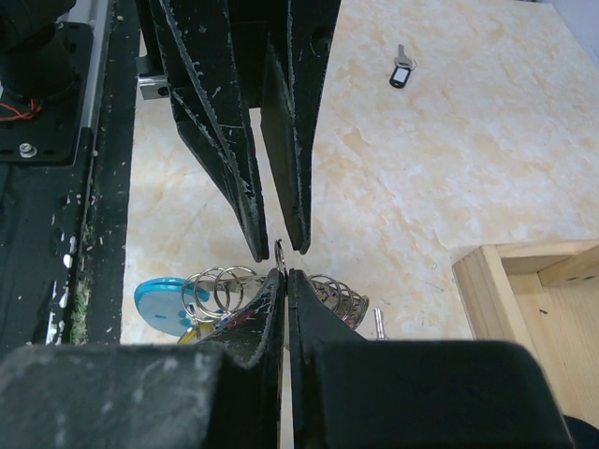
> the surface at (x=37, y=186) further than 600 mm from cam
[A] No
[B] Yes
A
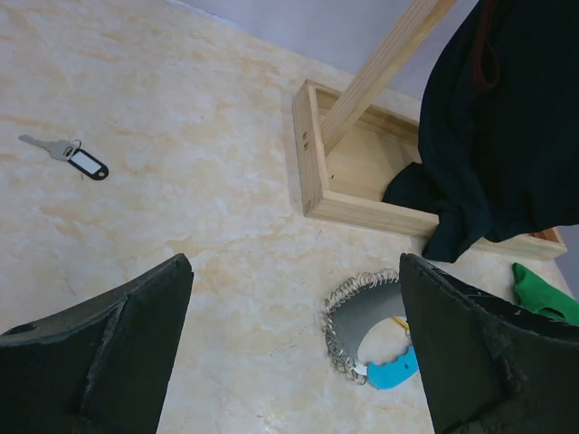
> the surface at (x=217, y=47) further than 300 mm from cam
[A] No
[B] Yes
B
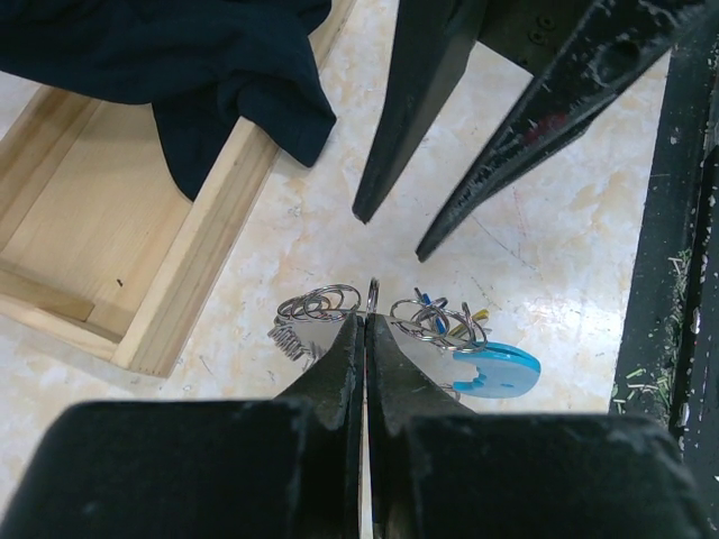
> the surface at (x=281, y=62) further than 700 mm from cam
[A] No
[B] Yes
A
